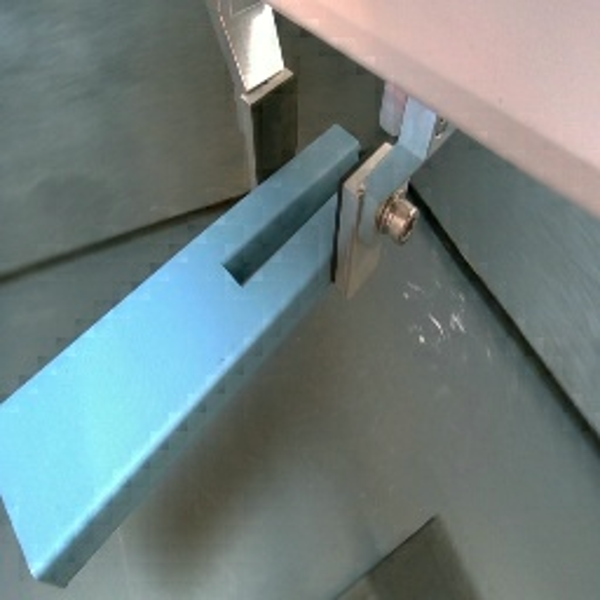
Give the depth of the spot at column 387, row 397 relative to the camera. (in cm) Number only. 22.0
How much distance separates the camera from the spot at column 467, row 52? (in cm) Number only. 6.3
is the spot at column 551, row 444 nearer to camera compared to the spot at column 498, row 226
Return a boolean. True
